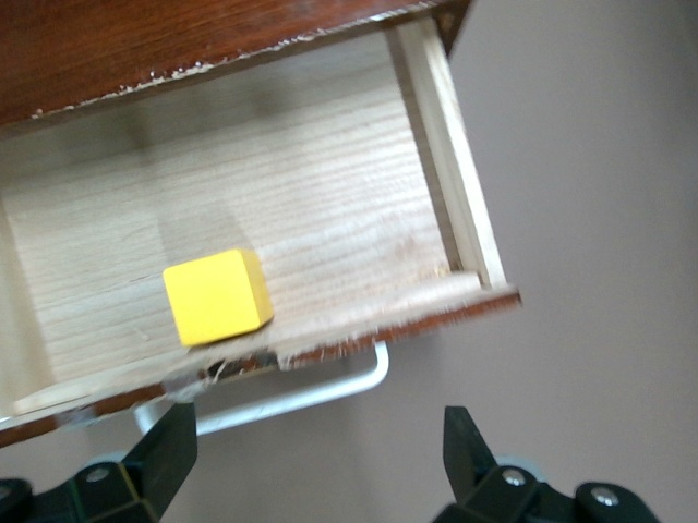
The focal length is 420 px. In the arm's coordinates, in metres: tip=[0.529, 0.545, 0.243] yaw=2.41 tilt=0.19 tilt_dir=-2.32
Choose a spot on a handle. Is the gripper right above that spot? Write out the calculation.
Handle: pixel (316, 392)
Where the gripper would land: (337, 343)
Offset right in the picture ≈ -0.011 m
Offset up in the picture ≈ -0.016 m
Picture right, in the arm's axes = (cos(yaw), sin(yaw)) = (cos(2.41), sin(2.41)) = (-0.744, 0.668)
Picture up, in the arm's axes = (-sin(yaw), cos(yaw)) = (-0.668, -0.744)
Move = offset right · picture right + offset up · picture up = -0.011 · (-0.744, 0.668) + (-0.016) · (-0.668, -0.744) = (0.019, 0.005) m
New position = tip + move = (0.529, 0.545) + (0.019, 0.005) = (0.548, 0.550) m
Length of the move = √(0.019² + 0.005²) = 0.01965 m
Lined up (within 0.02 m)? 0.01965 < 0.02, so yes
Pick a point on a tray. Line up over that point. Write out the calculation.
Tray: pixel (327, 196)
Where the gripper would land: (337, 343)
Offset right in the picture ≈ -0.003 m
Offset up in the picture ≈ 0.117 m
Picture right, in the arm's axes = (cos(yaw), sin(yaw)) = (cos(2.41), sin(2.41)) = (-0.744, 0.668)
Picture up, in the arm's axes = (-sin(yaw), cos(yaw)) = (-0.668, -0.744)
Move = offset right · picture right + offset up · picture up = -0.003 · (-0.744, 0.668) + 0.117 · (-0.668, -0.744) = (-0.076, -0.089) m
New position = tip + move = (0.529, 0.545) + (-0.076, -0.089) = (0.453, 0.456) m
Length of the move = √((-0.076)² + (-0.089)²) = 0.117 m
Lined up before moving (within 0.02 m)? 0.117 ≥ 0.02, so no
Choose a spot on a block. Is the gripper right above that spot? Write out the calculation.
Block: pixel (216, 296)
Where the gripper would land: (337, 343)
Offset right in the picture ≈ -0.068 m
Offset up in the picture ≈ 0.047 m
Picture right, in the arm's axes = (cos(yaw), sin(yaw)) = (cos(2.41), sin(2.41)) = (-0.744, 0.668)
Picture up, in the arm's axes = (-sin(yaw), cos(yaw)) = (-0.668, -0.744)
Move = offset right · picture right + offset up · picture up = -0.068 · (-0.744, 0.668) + 0.047 · (-0.668, -0.744) = (0.019, -0.080) m
New position = tip + move = (0.529, 0.545) + (0.019, -0.080) = (0.548, 0.465) m
Length of the move = √(0.019² + (-0.080)²) = 0.082 m
Lined up (within 0.02 m)? 0.082 ≥ 0.02, so no
